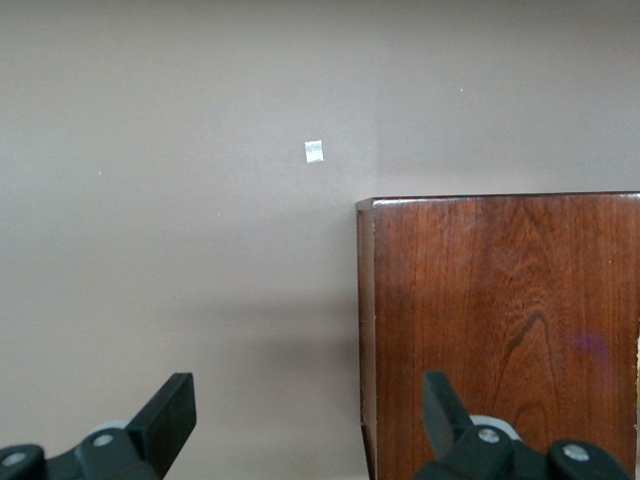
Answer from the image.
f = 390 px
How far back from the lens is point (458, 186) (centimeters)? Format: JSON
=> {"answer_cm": 56.3}
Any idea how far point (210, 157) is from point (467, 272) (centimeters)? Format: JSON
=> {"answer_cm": 38.5}
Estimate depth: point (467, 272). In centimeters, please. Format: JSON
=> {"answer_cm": 36.2}
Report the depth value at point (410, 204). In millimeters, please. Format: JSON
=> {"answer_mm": 358}
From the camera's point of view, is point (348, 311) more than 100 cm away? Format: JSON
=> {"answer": false}
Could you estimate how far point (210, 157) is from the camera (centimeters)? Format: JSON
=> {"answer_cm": 56.1}
